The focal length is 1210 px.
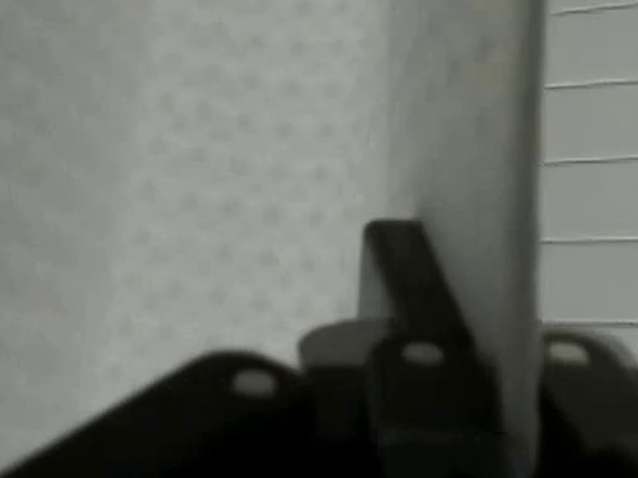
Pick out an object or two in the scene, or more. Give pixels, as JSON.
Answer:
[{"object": "curtain", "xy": [469, 83]}]

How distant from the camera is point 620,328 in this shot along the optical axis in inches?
41.21

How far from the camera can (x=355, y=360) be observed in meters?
0.138

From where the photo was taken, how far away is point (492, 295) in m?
0.135

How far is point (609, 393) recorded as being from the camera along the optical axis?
0.125m

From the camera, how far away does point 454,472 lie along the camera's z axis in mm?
101

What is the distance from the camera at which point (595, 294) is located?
1064 mm

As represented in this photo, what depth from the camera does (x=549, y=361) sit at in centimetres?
13.1

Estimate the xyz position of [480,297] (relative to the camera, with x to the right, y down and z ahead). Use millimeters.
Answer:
(18, 7, 141)

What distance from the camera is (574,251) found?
1.084 meters
